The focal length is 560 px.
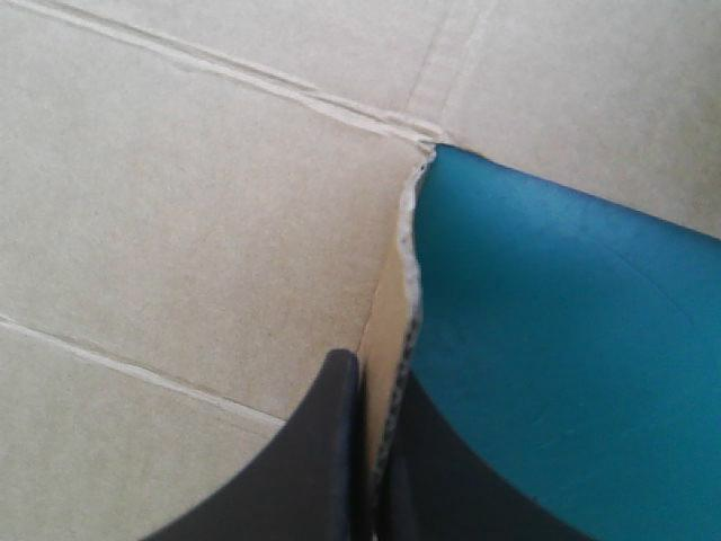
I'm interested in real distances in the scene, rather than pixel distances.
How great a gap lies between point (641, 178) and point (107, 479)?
0.192m

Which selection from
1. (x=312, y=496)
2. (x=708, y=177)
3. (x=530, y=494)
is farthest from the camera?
(x=530, y=494)

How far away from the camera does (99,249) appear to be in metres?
0.172

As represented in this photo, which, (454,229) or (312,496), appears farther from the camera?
(454,229)

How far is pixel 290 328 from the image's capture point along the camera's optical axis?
0.168m

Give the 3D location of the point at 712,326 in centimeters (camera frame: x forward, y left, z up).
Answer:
(14.8, -9.3, -2.2)

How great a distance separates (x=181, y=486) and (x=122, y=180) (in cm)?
10.3

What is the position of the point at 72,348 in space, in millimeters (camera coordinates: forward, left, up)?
(182, 93, -34)

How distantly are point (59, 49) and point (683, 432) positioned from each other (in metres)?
0.205

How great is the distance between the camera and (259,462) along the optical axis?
0.077 meters

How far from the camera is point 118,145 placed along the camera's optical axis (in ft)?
0.535

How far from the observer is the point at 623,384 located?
0.156m

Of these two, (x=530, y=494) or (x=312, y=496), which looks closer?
(x=312, y=496)

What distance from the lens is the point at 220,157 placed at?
0.159 m

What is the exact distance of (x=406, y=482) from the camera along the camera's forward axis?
7.2 centimetres

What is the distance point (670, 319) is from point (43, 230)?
18.4 centimetres

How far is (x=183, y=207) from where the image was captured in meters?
0.165

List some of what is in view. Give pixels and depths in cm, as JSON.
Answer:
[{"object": "cover", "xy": [293, 237], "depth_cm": 16.1}]
